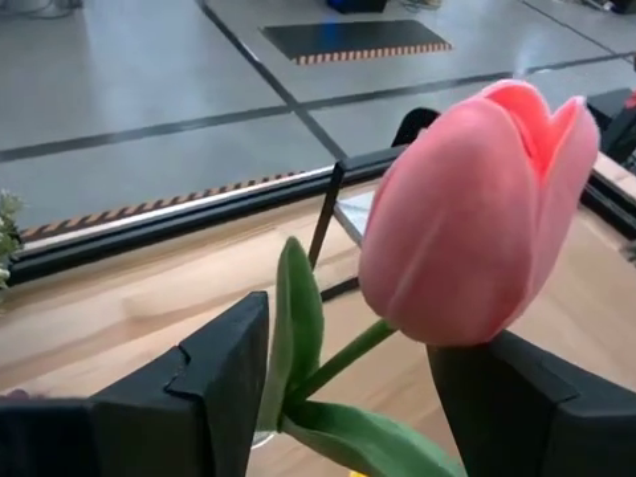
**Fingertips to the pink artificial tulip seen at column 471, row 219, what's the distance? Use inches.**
2.0

